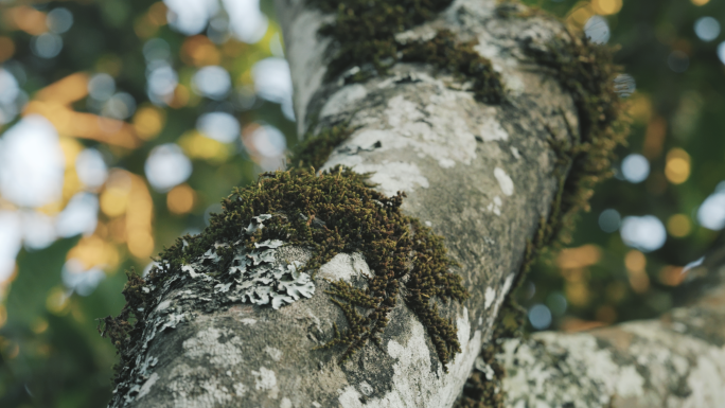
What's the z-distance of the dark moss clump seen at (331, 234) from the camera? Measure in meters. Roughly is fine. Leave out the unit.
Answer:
0.23
